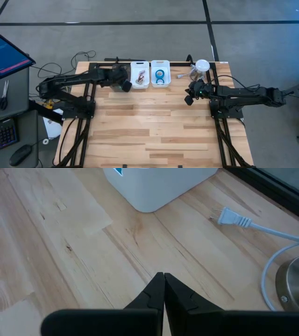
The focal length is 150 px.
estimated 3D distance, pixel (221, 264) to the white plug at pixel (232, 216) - 0.069 meters
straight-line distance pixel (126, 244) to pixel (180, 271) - 0.082 meters
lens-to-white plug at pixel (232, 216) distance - 0.205 meters
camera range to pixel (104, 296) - 0.180 meters
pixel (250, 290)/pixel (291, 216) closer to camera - pixel (250, 290)
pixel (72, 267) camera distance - 0.196 meters
